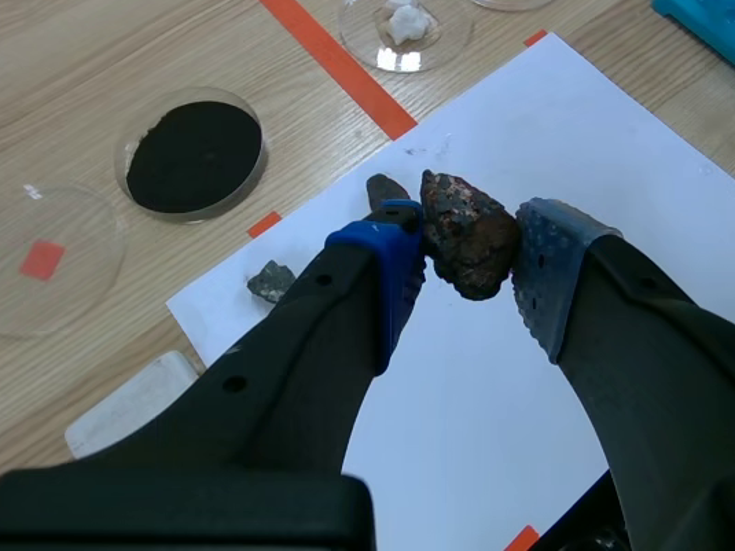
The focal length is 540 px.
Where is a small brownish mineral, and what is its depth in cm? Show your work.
Position in the image: (469, 231)
Endpoints: (424, 212), (510, 268)
Span in pixels = sqrt((510 - 424)**2 + (268 - 212)**2) = 103 px
Actual span ~ 2.6 cm
Distance from the camera = focal length * actual span / span in pixels = 540 * 2.6 / 103 = 13.6 cm
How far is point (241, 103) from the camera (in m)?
0.341
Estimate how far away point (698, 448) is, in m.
0.079
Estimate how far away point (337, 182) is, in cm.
31.8
